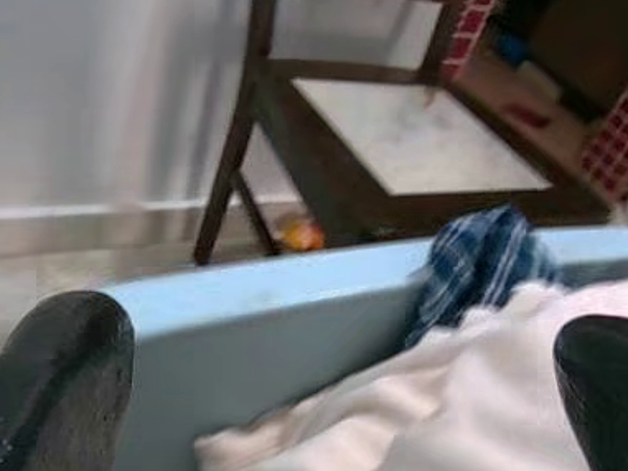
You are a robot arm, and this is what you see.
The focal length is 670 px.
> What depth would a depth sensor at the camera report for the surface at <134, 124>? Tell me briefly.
The z-distance from the camera to the surface at <134, 124> is 103.0 cm.
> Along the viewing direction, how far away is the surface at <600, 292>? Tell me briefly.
From the viewpoint of this photo, the surface at <600, 292> is 24.5 cm away.
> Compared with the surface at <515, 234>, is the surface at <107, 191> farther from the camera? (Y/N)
Y.
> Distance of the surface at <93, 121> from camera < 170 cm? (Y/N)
Y.
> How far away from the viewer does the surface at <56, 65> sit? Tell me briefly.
The camera sees the surface at <56, 65> at a depth of 91.6 cm.
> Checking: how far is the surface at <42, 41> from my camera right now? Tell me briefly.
The distance between the lens and the surface at <42, 41> is 89.1 cm.
